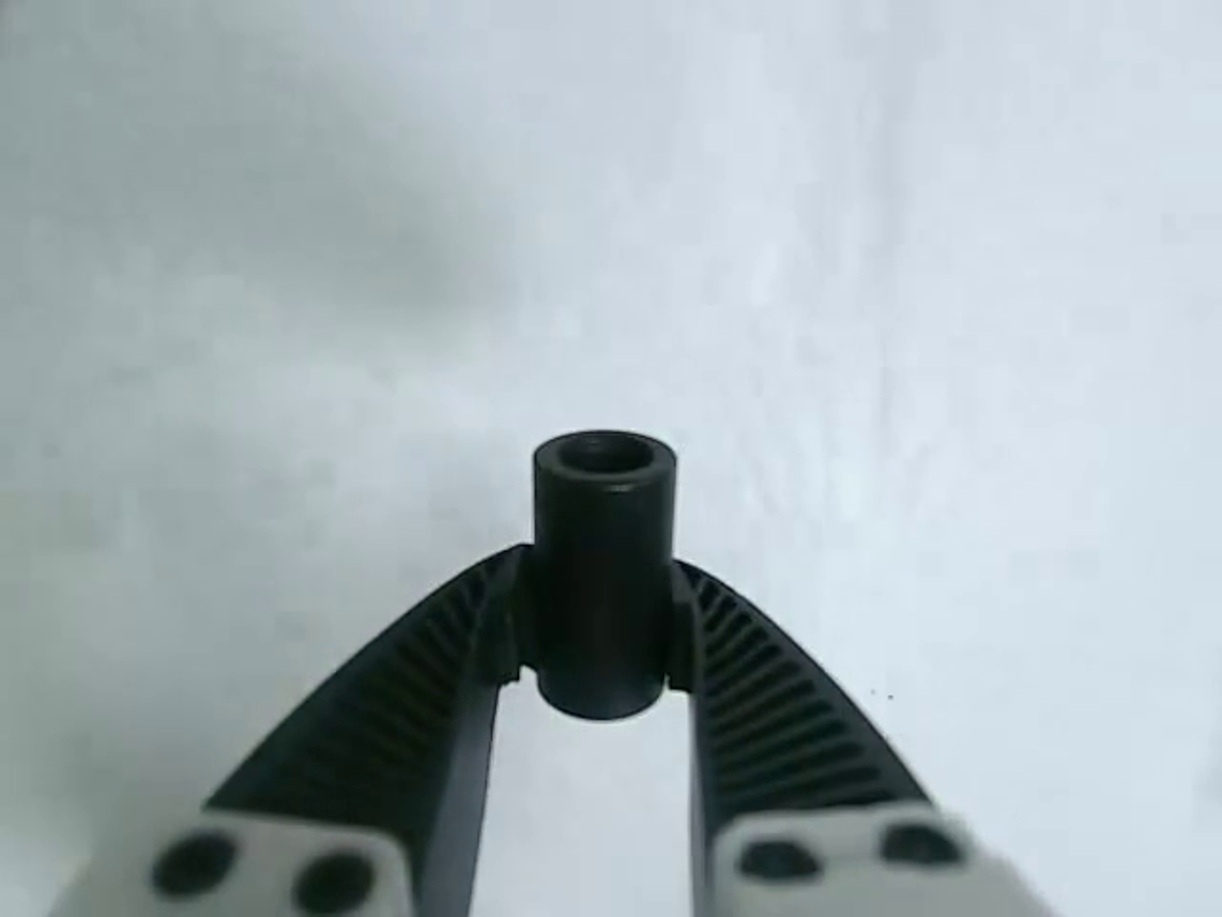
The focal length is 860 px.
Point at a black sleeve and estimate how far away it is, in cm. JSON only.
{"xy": [602, 553], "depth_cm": 11.6}
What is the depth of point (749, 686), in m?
0.101
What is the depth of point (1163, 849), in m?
0.226
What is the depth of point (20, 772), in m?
0.232
